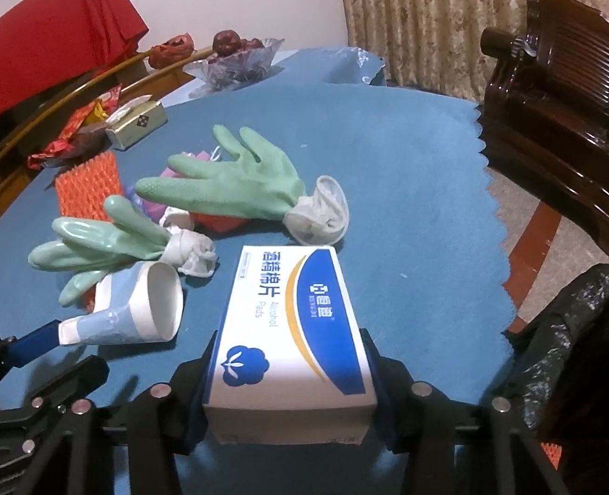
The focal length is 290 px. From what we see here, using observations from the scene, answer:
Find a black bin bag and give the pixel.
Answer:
(590, 339)

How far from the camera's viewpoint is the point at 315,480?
10.2cm

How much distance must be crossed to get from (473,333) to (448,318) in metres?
0.019

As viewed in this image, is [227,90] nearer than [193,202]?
No

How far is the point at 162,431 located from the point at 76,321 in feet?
0.405

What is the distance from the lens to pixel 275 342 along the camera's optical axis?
98mm

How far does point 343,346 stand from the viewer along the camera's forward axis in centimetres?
9.7

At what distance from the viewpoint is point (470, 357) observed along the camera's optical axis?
0.131 meters

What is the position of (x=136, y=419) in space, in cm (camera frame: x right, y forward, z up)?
(-4.6, 5.7, -4.7)

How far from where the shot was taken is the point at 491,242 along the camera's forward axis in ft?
0.597

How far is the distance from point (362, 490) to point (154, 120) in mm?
638

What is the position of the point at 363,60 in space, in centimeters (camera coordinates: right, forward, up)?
(20.5, 78.8, 62.7)

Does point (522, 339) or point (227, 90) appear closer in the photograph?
point (522, 339)

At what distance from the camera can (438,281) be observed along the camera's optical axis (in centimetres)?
16.9

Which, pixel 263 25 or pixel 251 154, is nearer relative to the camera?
pixel 251 154

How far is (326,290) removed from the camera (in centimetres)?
12.7

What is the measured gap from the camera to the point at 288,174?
0.211 metres

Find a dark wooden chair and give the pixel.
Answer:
(567, 99)
